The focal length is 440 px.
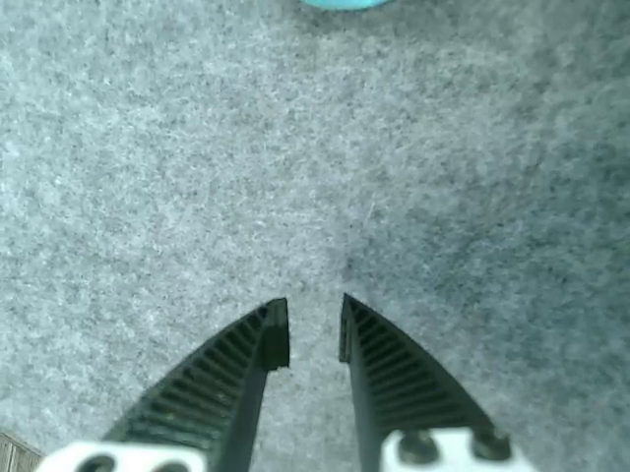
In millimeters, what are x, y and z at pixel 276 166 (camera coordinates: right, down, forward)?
(-12, -23, 143)

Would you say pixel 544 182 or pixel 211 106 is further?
pixel 211 106

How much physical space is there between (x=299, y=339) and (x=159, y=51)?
107 mm

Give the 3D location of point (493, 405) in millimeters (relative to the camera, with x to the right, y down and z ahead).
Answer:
(55, 51, 135)

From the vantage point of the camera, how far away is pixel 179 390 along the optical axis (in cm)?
9.2

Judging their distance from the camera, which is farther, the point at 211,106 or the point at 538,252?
the point at 211,106

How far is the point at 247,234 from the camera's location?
0.492 ft

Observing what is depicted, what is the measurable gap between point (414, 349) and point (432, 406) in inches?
0.72

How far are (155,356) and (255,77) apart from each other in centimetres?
10.9

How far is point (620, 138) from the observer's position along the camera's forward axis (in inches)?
4.52

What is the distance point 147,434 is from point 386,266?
8.2cm

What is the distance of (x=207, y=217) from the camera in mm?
154

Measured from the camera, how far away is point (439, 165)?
0.129 m

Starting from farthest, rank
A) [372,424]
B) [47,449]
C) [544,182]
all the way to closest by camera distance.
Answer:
1. [47,449]
2. [544,182]
3. [372,424]

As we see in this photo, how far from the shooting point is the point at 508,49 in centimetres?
11.9

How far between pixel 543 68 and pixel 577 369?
8.3 centimetres

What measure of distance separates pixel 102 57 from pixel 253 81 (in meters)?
0.058

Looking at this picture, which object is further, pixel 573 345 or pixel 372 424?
pixel 573 345

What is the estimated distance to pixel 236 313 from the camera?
0.156 meters

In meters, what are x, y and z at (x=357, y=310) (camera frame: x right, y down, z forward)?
(0.012, 0.020, 0.122)

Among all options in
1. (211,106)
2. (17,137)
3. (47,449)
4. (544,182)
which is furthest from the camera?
(47,449)

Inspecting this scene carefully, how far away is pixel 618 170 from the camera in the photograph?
4.57 inches

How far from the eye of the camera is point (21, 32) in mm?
163
